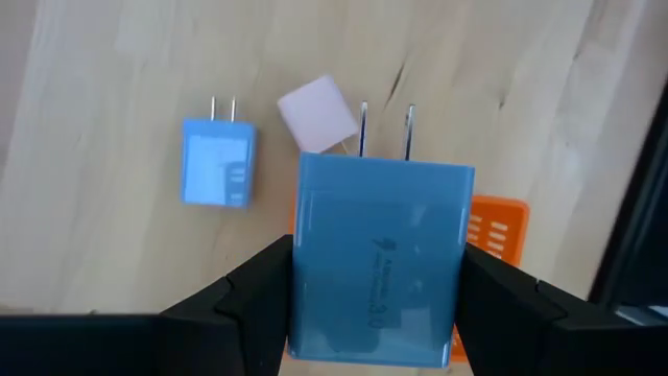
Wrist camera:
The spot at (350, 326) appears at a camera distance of 8.9 cm.
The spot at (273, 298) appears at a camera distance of 7.9 cm.
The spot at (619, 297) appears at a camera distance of 30.8 cm.
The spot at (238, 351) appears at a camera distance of 6.1 cm.
